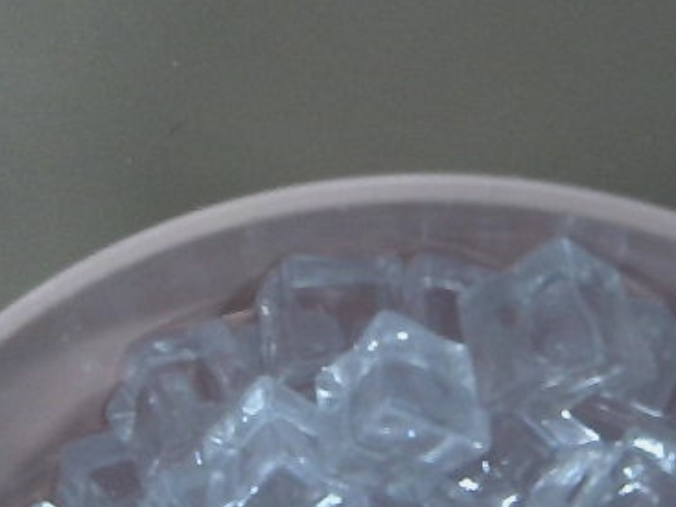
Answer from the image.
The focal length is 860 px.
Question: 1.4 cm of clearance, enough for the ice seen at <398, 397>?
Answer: no

